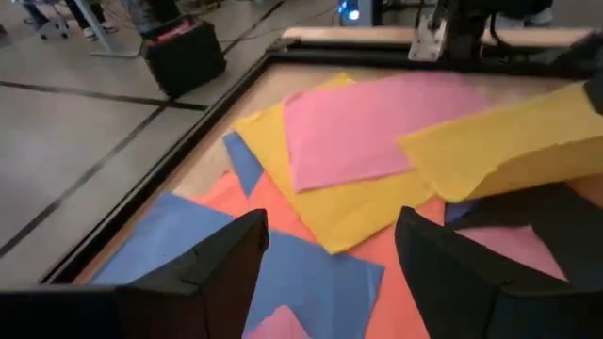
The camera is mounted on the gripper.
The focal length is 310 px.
- What is the remaining forward travel for the fingers to reach the blue sheet at x=311, y=282? Answer in a sentence.
- I'd say 15.5 centimeters.
- The blue sheet at x=311, y=282: how far above or below the gripper axis, as the wrist camera sees it? Answer in a sentence.
- Shift 15.5 centimeters down to line up.
- How far do the fingertips need to slide left or right to match up with the blue sheet at x=311, y=282? Tell me briefly.
- Estimate: 0.3 centimeters left.
